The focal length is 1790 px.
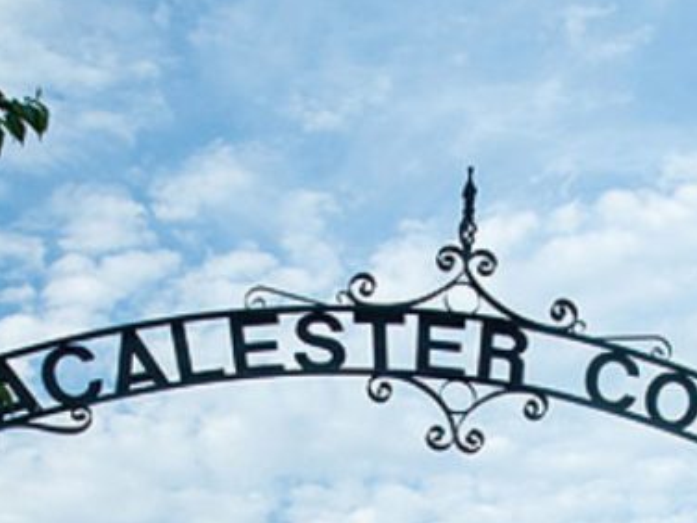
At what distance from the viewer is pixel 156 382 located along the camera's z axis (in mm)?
7926

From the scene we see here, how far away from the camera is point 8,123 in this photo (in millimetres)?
6256

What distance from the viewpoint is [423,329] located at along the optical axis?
800 centimetres

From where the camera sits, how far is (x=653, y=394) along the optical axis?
310 inches

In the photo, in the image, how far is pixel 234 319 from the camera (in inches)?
315

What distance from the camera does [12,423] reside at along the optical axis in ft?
25.5

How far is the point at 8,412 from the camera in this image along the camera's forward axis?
25.5 ft
